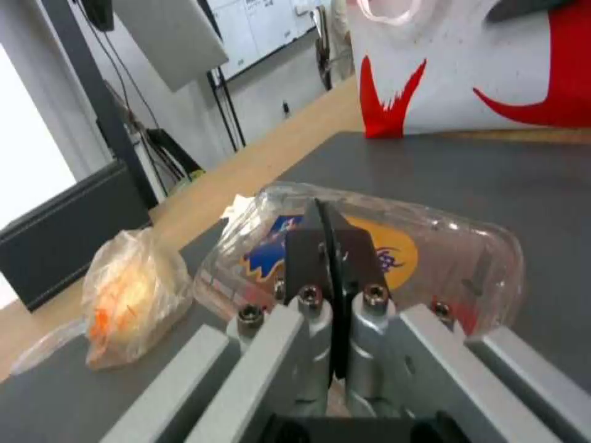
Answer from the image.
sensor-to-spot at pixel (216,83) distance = 2490 millimeters
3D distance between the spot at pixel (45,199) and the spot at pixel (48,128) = 96 millimeters
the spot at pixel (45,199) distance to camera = 534 millimeters
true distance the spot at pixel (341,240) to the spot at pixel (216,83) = 2615 millimeters
